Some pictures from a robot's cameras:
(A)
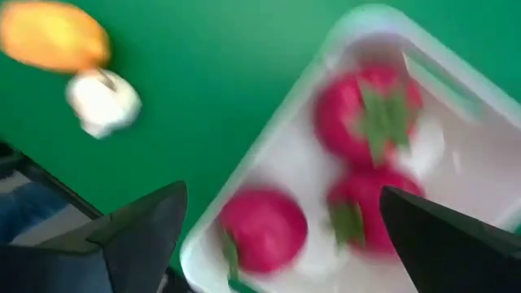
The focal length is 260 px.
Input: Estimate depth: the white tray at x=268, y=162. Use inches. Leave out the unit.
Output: 9.2
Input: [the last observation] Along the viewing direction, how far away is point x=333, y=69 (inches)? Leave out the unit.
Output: 8.5
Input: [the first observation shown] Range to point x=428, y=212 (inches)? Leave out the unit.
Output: 3.2
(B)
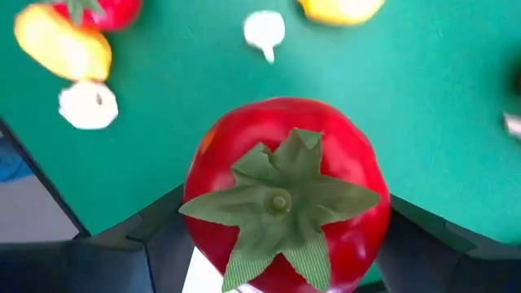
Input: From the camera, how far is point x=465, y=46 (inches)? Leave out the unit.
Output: 10.0
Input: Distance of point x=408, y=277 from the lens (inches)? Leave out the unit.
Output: 3.1
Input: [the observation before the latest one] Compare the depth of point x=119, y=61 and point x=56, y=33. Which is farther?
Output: point x=119, y=61
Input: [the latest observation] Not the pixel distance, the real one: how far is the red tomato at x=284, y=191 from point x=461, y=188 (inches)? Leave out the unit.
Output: 13.2
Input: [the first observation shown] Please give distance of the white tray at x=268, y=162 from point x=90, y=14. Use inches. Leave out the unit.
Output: 7.8
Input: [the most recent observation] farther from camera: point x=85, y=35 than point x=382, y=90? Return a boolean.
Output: False
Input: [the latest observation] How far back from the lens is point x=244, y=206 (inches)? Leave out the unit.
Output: 2.9
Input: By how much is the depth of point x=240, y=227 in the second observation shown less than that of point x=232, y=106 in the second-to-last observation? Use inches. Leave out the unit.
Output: 6.1
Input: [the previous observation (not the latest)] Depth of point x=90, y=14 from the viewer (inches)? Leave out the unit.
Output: 8.8
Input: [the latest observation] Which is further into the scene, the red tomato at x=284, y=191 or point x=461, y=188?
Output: point x=461, y=188
